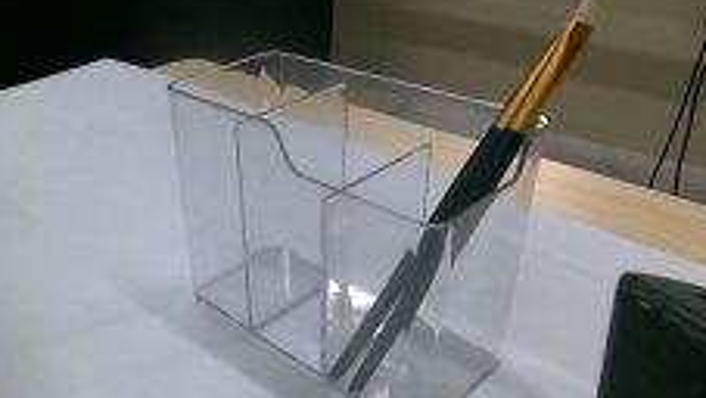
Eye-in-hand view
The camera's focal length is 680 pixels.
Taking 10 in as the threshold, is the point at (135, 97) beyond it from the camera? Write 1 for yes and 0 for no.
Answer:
1
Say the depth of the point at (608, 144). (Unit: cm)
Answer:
It's roughly 151.9 cm from the lens.
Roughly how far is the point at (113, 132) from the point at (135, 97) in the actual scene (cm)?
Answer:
roughly 6.9 cm
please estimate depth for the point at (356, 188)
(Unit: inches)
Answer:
Approximately 9.1 in.
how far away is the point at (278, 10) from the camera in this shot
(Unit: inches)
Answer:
It's roughly 50.5 in from the lens.
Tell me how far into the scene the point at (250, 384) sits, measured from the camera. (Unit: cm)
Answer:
I'd estimate 25.6 cm.
